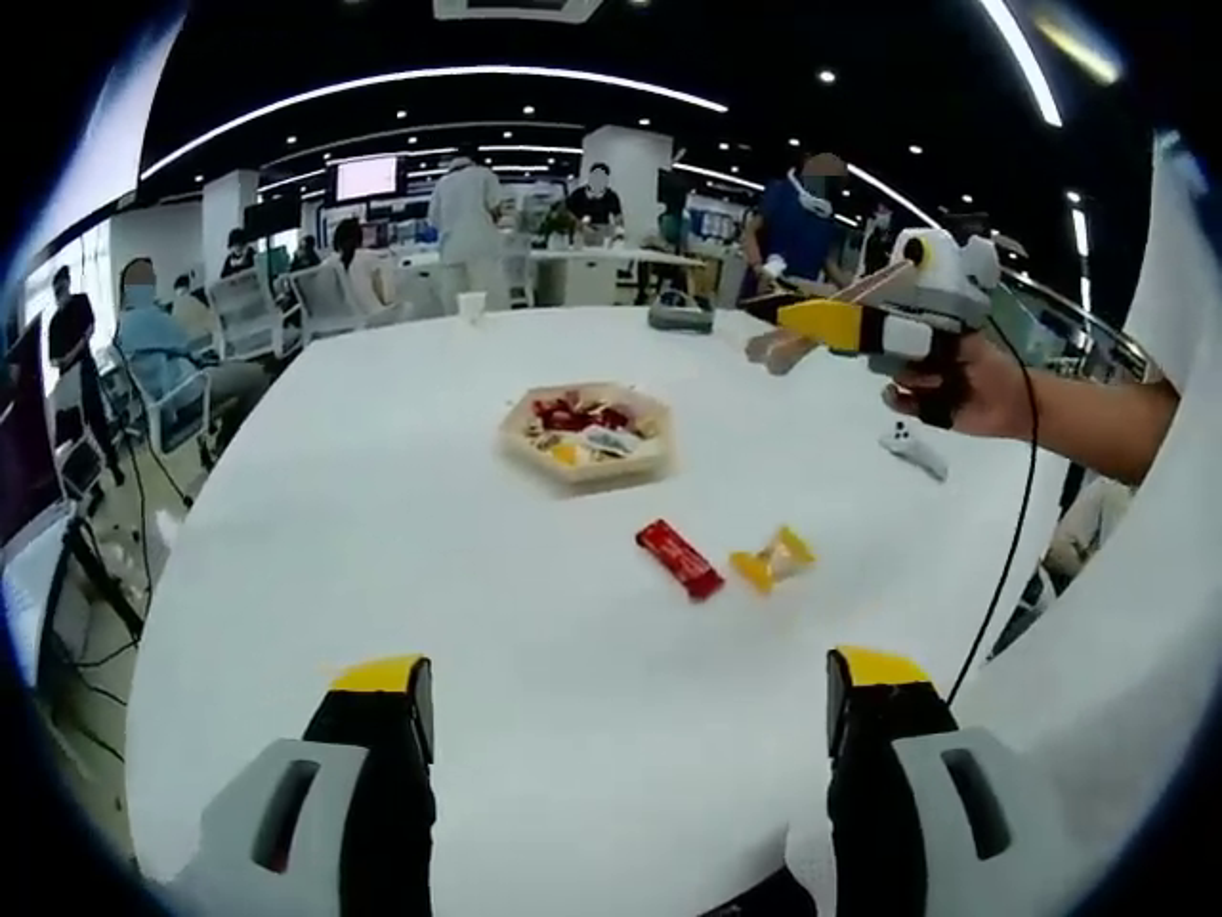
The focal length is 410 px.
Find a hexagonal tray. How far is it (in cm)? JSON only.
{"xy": [646, 409], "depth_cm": 53.1}
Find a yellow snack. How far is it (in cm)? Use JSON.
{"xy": [787, 554], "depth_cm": 33.4}
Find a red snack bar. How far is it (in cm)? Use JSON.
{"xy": [659, 539], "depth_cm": 34.6}
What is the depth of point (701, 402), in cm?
62.0
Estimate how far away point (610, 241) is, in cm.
341.6
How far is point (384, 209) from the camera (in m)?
4.295
